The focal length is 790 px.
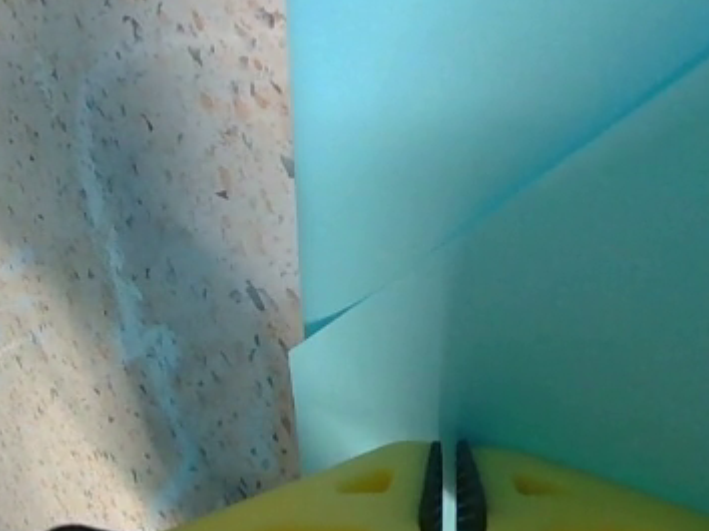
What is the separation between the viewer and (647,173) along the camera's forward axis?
61 mm

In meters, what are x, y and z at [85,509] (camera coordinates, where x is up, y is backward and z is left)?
(-0.071, -0.249, 0.079)

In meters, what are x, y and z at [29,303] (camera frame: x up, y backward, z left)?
(-0.009, -0.220, 0.086)

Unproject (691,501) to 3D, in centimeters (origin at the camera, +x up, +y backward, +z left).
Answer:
(-2.1, -6.9, -3.0)

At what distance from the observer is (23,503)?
1.060 feet

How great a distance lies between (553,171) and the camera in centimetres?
6.8

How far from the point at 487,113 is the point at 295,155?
34mm

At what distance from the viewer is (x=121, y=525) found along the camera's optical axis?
8.88 inches

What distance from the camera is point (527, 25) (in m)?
0.064

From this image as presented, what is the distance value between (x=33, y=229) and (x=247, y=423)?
0.088 m

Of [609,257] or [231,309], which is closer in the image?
[609,257]

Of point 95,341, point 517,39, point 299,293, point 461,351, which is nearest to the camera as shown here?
point 517,39

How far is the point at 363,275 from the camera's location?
0.096m

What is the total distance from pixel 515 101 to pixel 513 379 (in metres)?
0.029

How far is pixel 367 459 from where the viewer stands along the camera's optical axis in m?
0.085

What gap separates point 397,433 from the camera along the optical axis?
101mm

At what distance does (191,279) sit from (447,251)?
6.7 cm

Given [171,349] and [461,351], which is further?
[171,349]

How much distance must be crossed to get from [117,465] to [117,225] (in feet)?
0.261

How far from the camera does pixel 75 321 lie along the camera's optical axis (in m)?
0.195

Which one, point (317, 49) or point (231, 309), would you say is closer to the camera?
point (317, 49)

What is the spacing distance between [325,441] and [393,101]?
0.057 meters

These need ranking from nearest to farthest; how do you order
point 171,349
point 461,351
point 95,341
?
point 461,351, point 171,349, point 95,341
